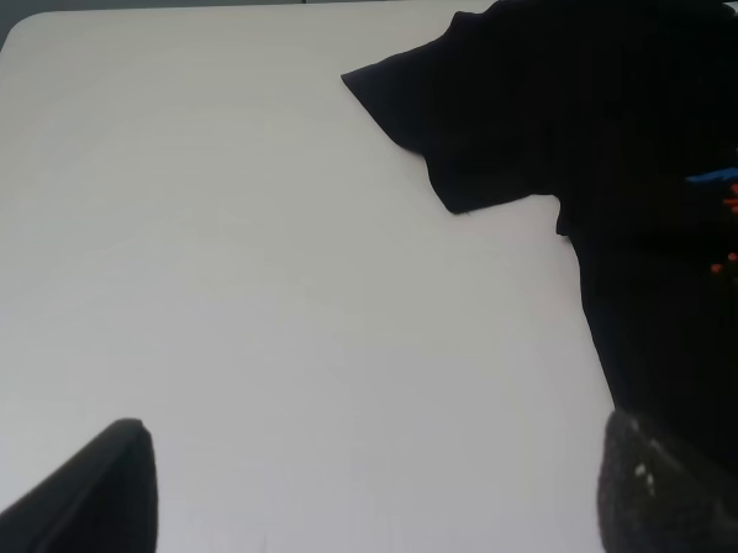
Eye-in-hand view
From the hand's current position, the sleeve seen at <467, 96> is to the right.
Along the tool axis, the sleeve seen at <467, 96> sits beyond the tool tip by 43.6 centimetres.
